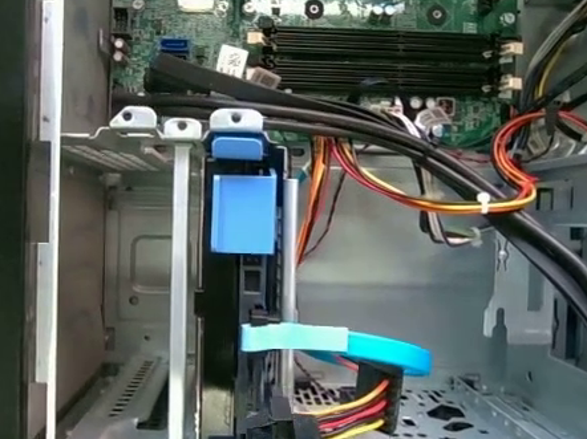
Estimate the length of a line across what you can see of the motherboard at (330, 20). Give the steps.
Actual size ≈ 24.1 cm
Edges: (113, 16), (516, 25)
Apparent size = √((516 − 113)² + (25 − 16)²) = 403 px
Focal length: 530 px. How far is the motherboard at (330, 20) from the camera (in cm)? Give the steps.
Depth = focal length × actual size ÷ apparent size = 530 × 24.1 ÷ 403 = 31.7 cm
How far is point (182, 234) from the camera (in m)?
0.177
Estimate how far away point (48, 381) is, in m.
0.165
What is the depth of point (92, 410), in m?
0.224
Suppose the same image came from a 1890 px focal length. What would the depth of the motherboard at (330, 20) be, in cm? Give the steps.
Depth = focal length × actual size ÷ apparent size = 1890 × 24.1 ÷ 403 = 113.0 cm
